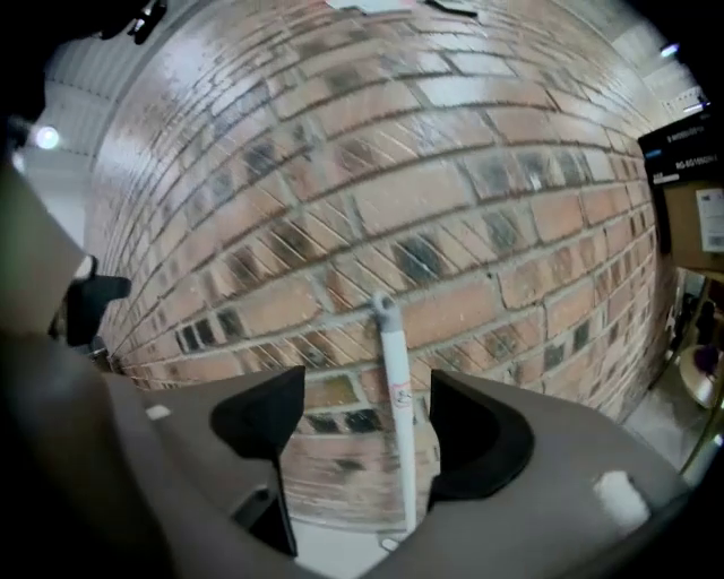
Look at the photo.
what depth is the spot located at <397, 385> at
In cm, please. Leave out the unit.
15
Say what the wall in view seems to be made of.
Brick and mortar
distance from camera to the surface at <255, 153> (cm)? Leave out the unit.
16
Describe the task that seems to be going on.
The gripper seems to be lining up to pick up or hold a slim white stick-like object in front of a wall.
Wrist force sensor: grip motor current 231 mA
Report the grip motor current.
231 mA
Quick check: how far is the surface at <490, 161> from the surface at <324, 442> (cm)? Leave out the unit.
44
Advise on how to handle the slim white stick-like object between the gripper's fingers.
Grip it gently around the middle of its shaft and keep it steady so it doesn't slip or bend.
